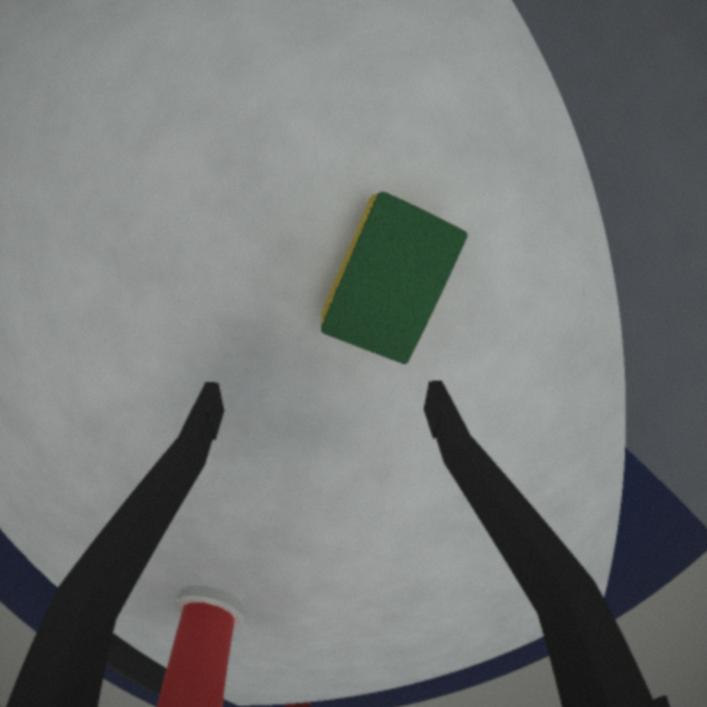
Q: Please estimate the fingertips' distance from the surface at <217, 456>. Give it in mm.
A: Around 221 millimeters to the surface at <217, 456>.
Q: Work out how far left or right the sponge at <391, 278> is from the claw. Give it in mm.
A: Estimate: 41 millimeters to the right.
Q: Determine which is closer to the fingertips between the surface at <61, 243> and the surface at <367, 84>.
A: the surface at <367, 84>
Q: 250 millimeters forward along the gripper axis — would that still leave it short of the sponge at <391, 278>?
A: no
